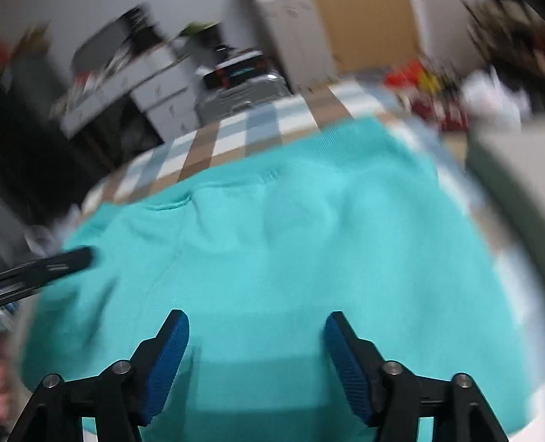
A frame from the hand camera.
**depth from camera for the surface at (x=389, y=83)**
132.4 cm

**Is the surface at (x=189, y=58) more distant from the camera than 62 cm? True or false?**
true

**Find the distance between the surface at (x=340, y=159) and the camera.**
22.7 cm

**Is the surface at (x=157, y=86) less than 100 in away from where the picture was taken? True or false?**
true

